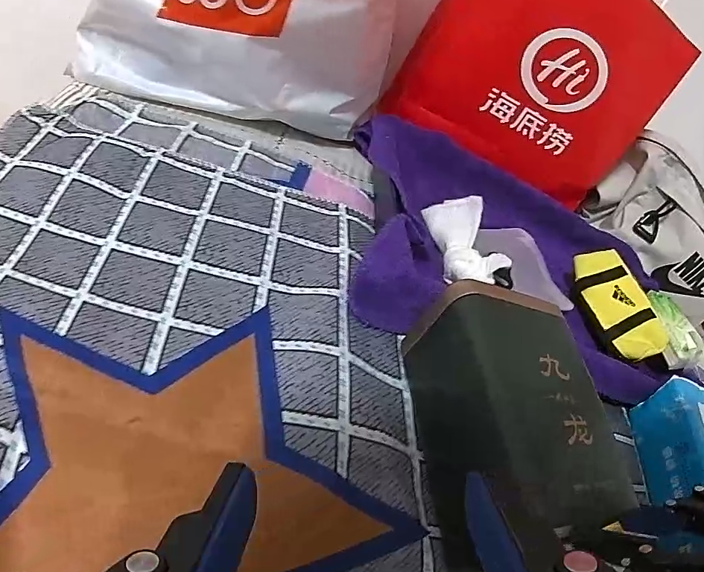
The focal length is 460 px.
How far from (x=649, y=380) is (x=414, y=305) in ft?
0.691

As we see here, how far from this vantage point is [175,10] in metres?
0.249

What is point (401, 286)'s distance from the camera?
0.769 feet

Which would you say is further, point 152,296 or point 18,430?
point 152,296

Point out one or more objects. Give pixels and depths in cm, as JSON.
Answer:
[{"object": "red paper bag", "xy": [547, 64], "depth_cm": 34.9}, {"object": "blue tissue pack", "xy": [682, 436], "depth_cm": 25.3}, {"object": "grey Nike bag", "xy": [674, 243], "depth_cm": 45.4}, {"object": "dark green box", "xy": [510, 407], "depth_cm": 16.7}, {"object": "brown star", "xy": [130, 451], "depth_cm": 14.7}]

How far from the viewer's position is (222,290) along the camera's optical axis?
0.222 metres

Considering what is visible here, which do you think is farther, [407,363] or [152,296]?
[407,363]

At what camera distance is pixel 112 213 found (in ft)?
0.734

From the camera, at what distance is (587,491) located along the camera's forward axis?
15.0cm

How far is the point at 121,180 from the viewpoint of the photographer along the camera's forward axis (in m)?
0.240

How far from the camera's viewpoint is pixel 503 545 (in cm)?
7.9

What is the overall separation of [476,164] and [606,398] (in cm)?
23.3

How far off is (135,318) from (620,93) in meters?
0.437

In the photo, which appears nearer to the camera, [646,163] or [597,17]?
[597,17]

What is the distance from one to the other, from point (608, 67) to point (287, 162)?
0.302 meters

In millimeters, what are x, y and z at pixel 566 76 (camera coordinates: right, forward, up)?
(191, 355, 199)

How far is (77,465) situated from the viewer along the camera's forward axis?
0.440 ft

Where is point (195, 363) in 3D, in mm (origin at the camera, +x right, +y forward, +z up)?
(-67, 186, -32)
